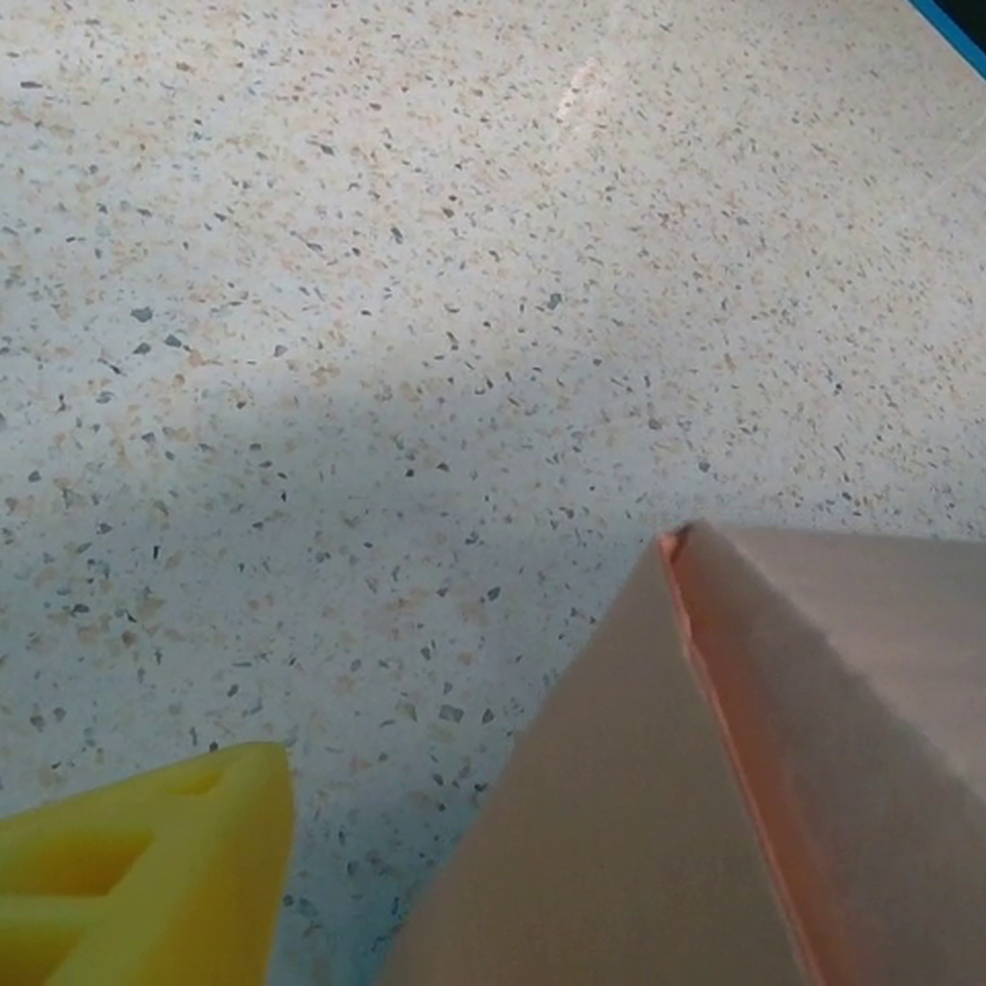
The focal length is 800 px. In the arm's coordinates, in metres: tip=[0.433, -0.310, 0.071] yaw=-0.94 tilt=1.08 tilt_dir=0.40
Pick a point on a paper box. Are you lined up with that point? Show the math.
Paper box: at (828, 761)
Spot straight below the gripper: (343, 848)
Error right in the image ≈ 0.007 m
Error up in the image ≈ -0.007 m (measured in the arm's xy plane; from this camera angle, the point appears above the landing spot)
Image right, in the arm's axes = (cos(yaw), sin(yaw)) = (cos(-0.94), sin(-0.94)) = (0.590, -0.808)
Image up, in the arm's axes = (-sin(yaw), cos(yaw)) = (0.808, 0.590)
Move = error right * image right + error up * image up = 0.007 * (0.590, -0.808) + (-0.007) * (0.808, 0.590) = (-0.002, -0.010) m
Target = tip + move = (0.433, -0.310) + (-0.002, -0.010) = (0.431, -0.320) m
Distance to move = sqrt((-0.002)^2 + (-0.010)^2) = 0.010 m
Lined up (within 0.02 m)? 0.010 < 0.02, so yes
